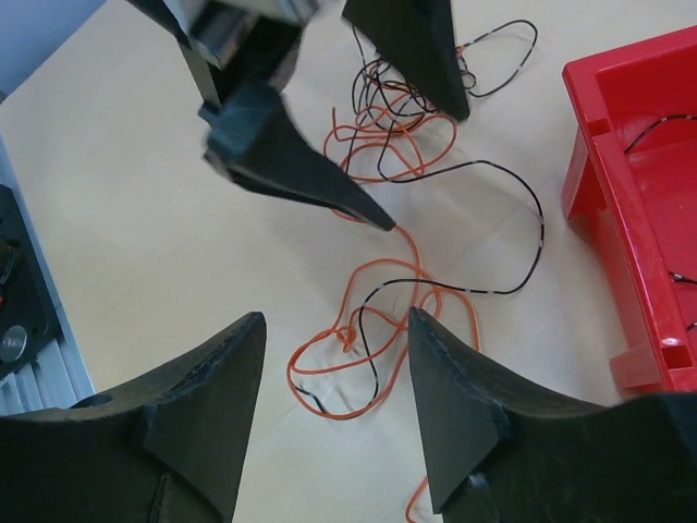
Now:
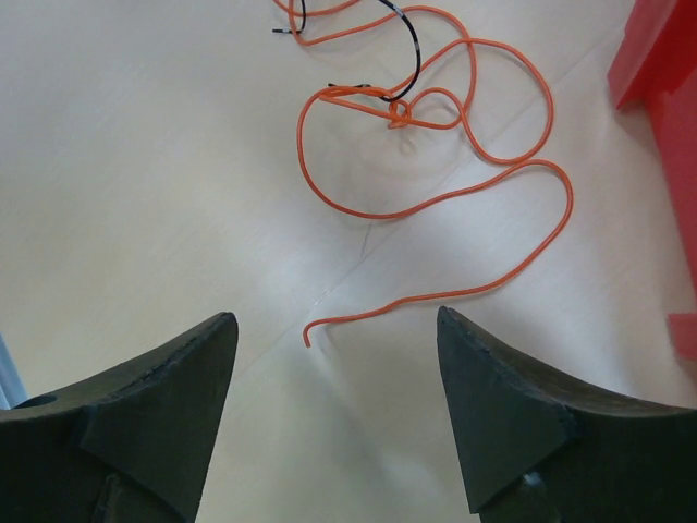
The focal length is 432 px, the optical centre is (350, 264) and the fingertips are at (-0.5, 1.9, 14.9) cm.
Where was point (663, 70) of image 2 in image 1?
[594, 194]
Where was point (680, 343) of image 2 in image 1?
[619, 378]
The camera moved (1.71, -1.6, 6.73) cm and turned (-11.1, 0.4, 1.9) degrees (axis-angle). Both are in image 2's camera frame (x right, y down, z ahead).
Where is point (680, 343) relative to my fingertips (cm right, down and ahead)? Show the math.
Match in image 1: (619, 378)
Lens distortion: small
With the camera's turn undone = (619, 378) rotated by (11.1, -0.4, -1.9) degrees = (609, 283)
Disparity in x = 609 - 680 = -71 px
Pixels from centre = 609 - 350 = 259 px
Depth = (focal length * move right - pixels from centre * move ahead) / disparity = (432 * 1.71 - 259 * 6.73) / (-71) = (738.72 - 1743.07) / (-71) = -1004.35 / (-71) = 14.1 cm
Right of the camera = (x - centre x) * depth / focal length = (680 - 350) * 14.1 / 432 = 10.8 cm
Down from the camera = (y - centre y) * depth / focal length = (343 - 264) * 14.1 / 432 = 2.6 cm
From the fingertips = (right, down, depth) - fingertips = (10.8, 2.6, 14.1) - (-0.5, 1.9, 14.9) = (11.3, 0.7, -0.8) cm
Is that point where the fingertips would close? no
